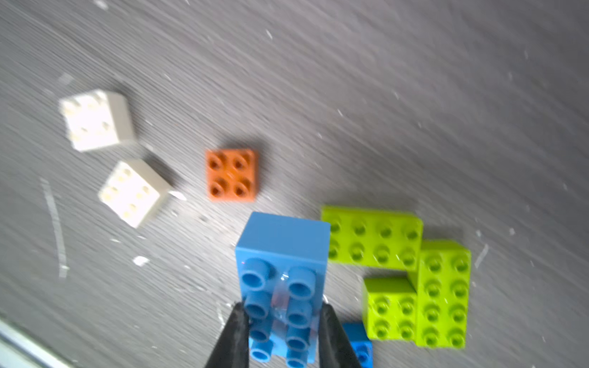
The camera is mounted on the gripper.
<question>Quick one: the point at x=115, y=234 nearer the lens than the point at x=479, y=220? (Y/N)</question>
<answer>N.</answer>
<question>Quick one: the point at x=457, y=367 nearer the lens than the point at x=492, y=34? (Y/N)</question>
<answer>N.</answer>
<question>Depth of the point at x=525, y=196 from the viewer (millimetres)? Tell me briefly.</question>
<answer>Approximately 158 mm.</answer>
<question>Please tell me the depth of the point at x=375, y=96 as seen from the camera. (Unit: millimetres) Tell me briefly.</question>
<answer>157 mm.</answer>
<question>For this image, determine the depth of the point at x=474, y=304. (Unit: millimetres) Tell me briefly.</question>
<answer>Looks like 172 mm.</answer>
<question>Please compute the straight-line distance between the point at x=115, y=234 and the point at x=375, y=96. (Unit: millimetres) Tell me briefly.</question>
<answer>Straight line: 218 mm.</answer>
